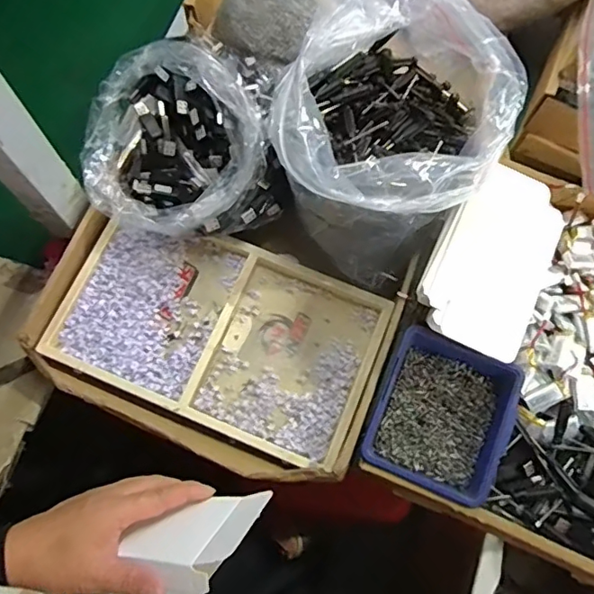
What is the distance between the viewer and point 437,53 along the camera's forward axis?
27.18 inches

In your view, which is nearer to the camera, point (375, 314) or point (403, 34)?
point (375, 314)

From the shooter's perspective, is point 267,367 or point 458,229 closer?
point 458,229

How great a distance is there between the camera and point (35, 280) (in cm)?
61.2

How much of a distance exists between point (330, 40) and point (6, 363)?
46.4 cm

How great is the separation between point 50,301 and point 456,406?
426 millimetres

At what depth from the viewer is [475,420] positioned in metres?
0.539

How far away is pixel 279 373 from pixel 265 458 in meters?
0.088

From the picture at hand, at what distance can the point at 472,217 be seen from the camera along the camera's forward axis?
1.653 ft

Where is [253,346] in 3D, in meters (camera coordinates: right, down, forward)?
(-0.048, 0.055, 0.598)

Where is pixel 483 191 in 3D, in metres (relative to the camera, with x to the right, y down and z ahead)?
(0.175, -0.099, 0.506)

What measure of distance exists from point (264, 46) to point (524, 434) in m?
0.500

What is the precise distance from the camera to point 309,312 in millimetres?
600

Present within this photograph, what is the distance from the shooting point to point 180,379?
56.6cm

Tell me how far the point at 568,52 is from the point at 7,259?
652mm

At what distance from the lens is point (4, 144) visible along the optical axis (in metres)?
0.436

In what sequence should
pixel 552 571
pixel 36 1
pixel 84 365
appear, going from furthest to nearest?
pixel 552 571 → pixel 36 1 → pixel 84 365

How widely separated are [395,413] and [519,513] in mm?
153

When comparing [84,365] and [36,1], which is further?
[36,1]

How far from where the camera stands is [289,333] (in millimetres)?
593

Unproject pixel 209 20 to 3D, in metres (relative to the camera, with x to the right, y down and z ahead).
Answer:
(-0.114, -0.360, 0.702)

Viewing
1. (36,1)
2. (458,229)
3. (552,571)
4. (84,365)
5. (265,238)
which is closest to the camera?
(458,229)

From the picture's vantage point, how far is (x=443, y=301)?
482 mm
